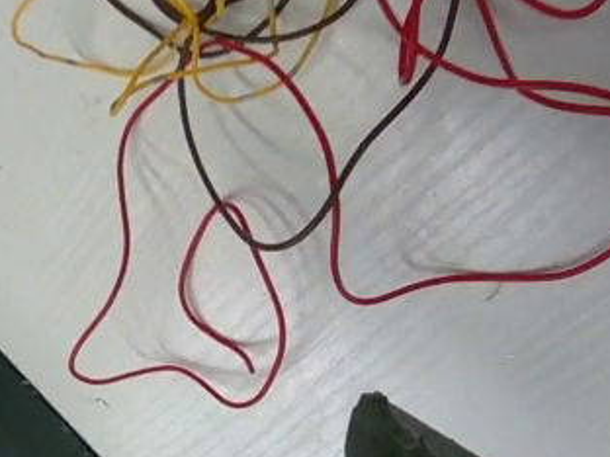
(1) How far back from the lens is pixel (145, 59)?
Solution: ~0.25 m
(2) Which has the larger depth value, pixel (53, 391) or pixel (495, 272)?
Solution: Pixel (53, 391)
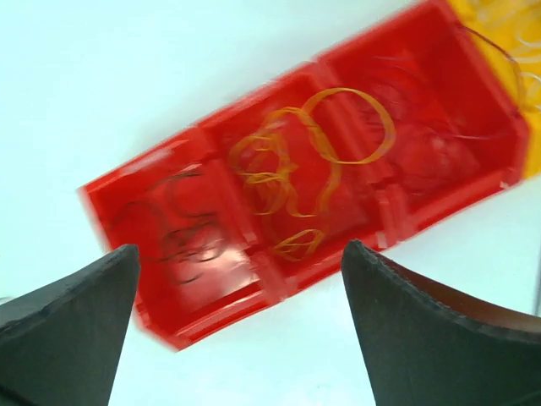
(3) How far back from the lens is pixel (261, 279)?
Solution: ~0.32 m
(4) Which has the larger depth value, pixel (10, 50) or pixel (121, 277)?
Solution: Pixel (10, 50)
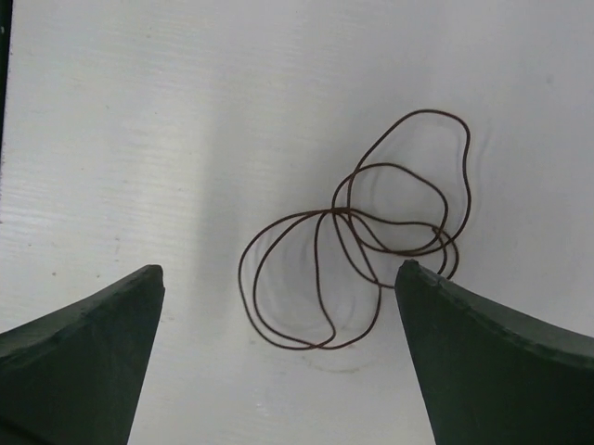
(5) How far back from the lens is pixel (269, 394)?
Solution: ~0.25 m
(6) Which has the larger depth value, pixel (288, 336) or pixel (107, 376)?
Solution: Pixel (288, 336)
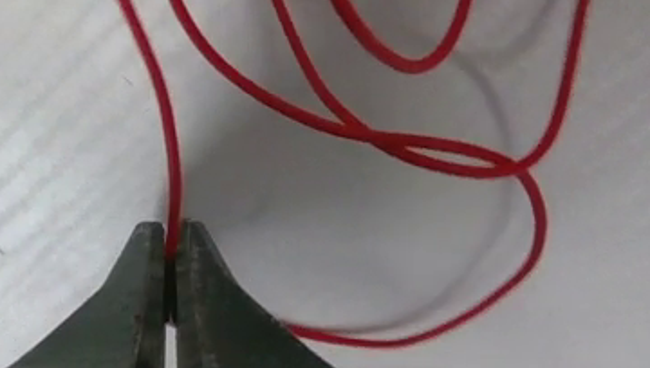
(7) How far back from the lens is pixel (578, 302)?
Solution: ~0.16 m
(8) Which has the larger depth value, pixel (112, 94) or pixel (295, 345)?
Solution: Pixel (112, 94)
